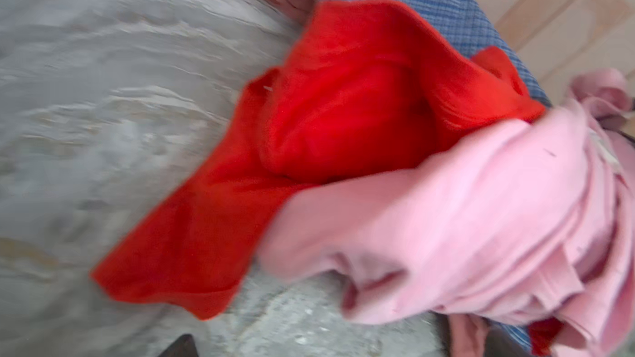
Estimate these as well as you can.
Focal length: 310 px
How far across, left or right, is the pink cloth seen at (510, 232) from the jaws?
9.8 centimetres to the right
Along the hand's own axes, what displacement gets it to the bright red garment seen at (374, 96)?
2.3 centimetres to the right, 4.5 centimetres up, 12.0 centimetres forward
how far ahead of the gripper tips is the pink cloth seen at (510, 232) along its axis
7.8 centimetres
